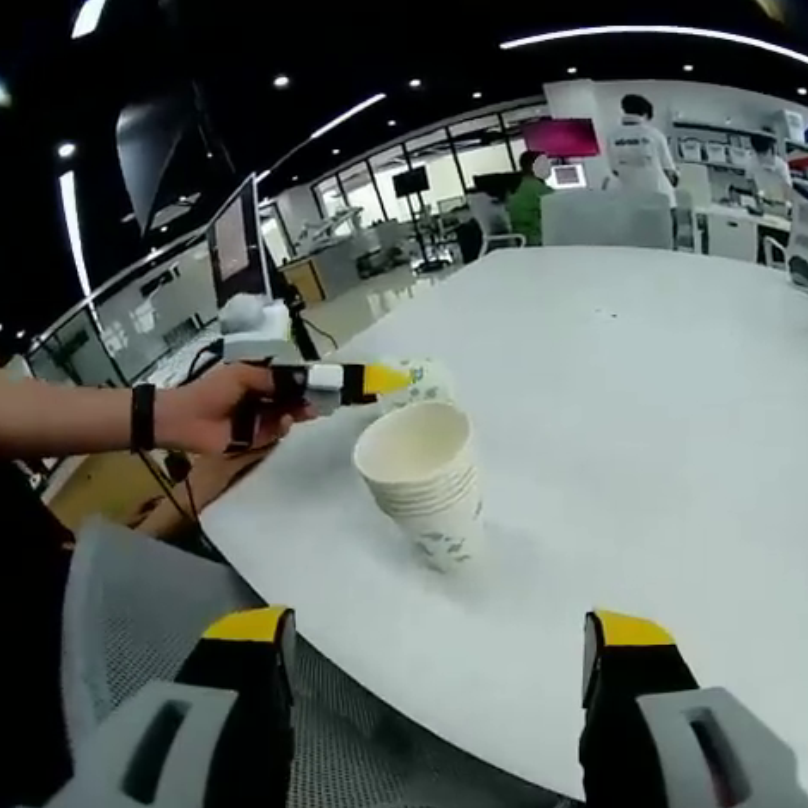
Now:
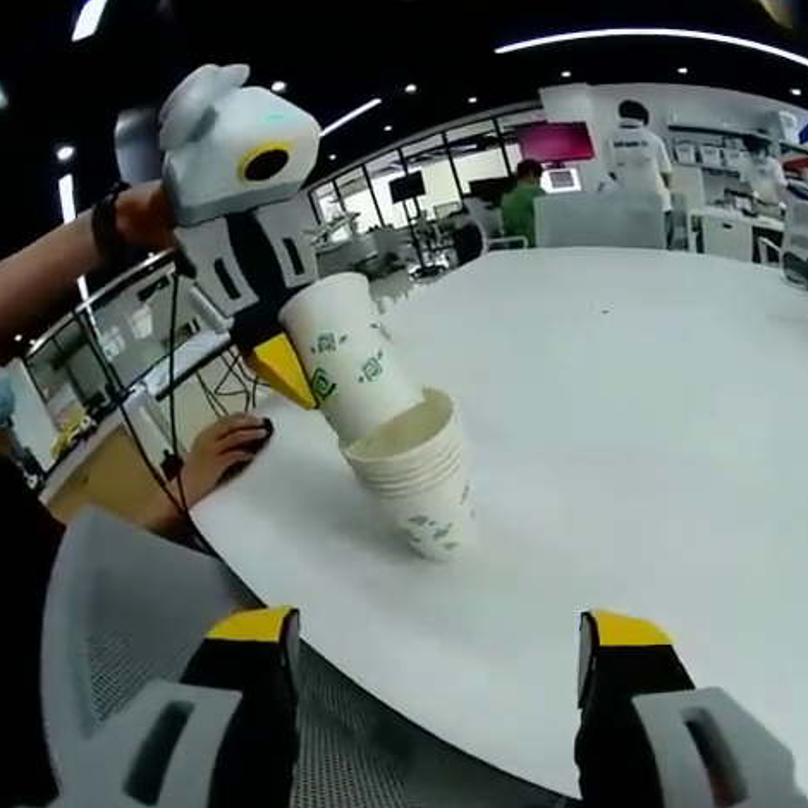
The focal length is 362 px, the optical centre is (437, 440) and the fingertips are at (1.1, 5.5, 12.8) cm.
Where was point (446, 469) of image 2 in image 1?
[461, 490]
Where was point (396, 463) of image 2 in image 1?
[411, 484]
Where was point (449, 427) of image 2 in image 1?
[464, 449]
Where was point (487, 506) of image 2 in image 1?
[496, 513]
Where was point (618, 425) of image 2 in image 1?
[625, 434]
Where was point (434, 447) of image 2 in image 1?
[449, 470]
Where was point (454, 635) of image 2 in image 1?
[465, 646]
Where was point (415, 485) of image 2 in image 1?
[429, 506]
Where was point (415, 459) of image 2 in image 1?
[430, 482]
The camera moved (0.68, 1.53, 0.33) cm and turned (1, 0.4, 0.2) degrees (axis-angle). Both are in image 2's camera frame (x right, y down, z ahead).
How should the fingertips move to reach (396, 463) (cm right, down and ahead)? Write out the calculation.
Match in image 1: (411, 484)
Lens distortion: small
Corrected for the turn = (411, 484) rotated by (-1, -0.4, -0.2) degrees = (409, 491)
Shift in y = 491 - 463 = 28 px
Pixels from centre = 491 - 440 = 51 px
Depth = (focal length * move down - pixels from centre * move ahead) / shift = (362 * 1.53 - 51 * 0.33) / 28 = (553.86 - 16.83) / 28 = 537.03 / 28 = 19.2 cm
Right of the camera = (x - centre x) * depth / focal length = (396 - 437) * 19.2 / 362 = -2.2 cm
Down from the camera = (y - centre y) * depth / focal length = (463 - 440) * 19.2 / 362 = 1.2 cm
Offset = (right, down, depth) - fingertips = (-2.2, 1.2, 19.2) - (1.1, 5.5, 12.8) = (-3.3, -4.3, 6.4) cm
Between the fingers? no
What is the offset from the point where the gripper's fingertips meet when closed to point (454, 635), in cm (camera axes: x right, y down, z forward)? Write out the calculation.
Match in image 1: (465, 646)
Lens distortion: too large to triangulate
Depth by eye ≈ 21.1 cm
Right of the camera ≈ 1.1 cm
Down from the camera ≈ 12.7 cm
Offset = (right, down, depth) - fingertips = (1.1, 12.7, 21.1) - (1.1, 5.5, 12.8) = (0.0, 7.2, 8.3) cm
Between the fingers? no
